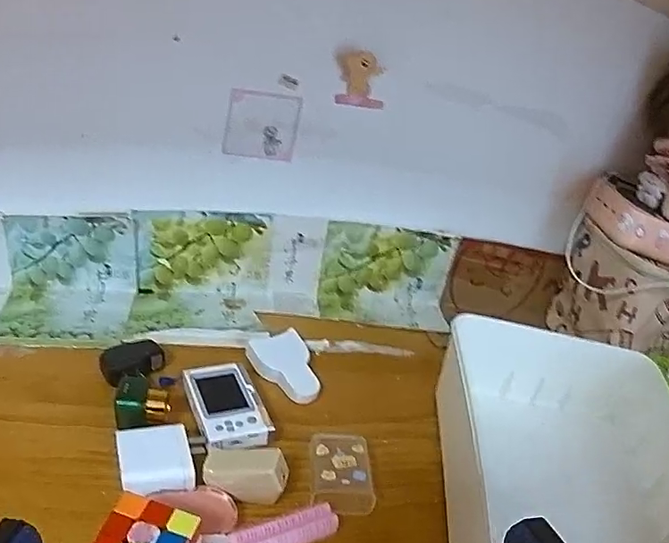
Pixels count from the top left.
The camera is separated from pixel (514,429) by 0.524 metres.
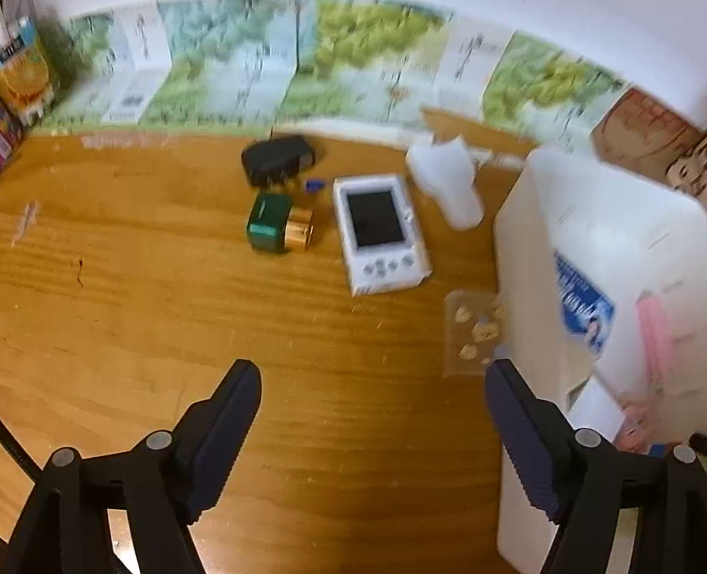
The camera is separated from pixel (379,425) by 0.244 metres.
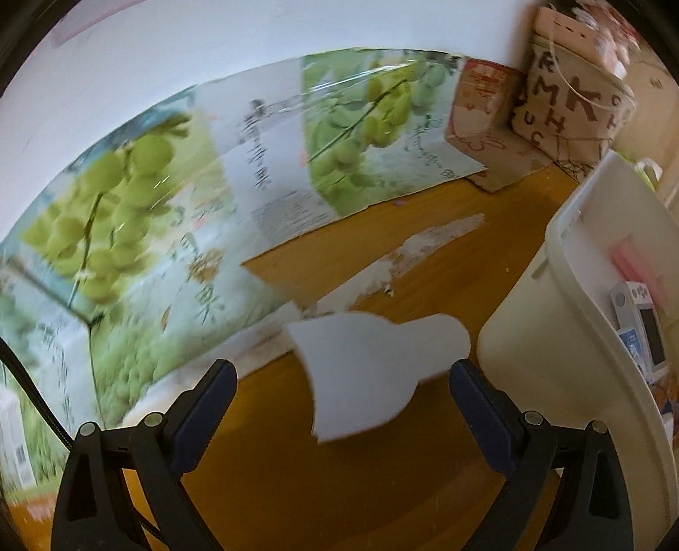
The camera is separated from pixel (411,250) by 0.174 metres.
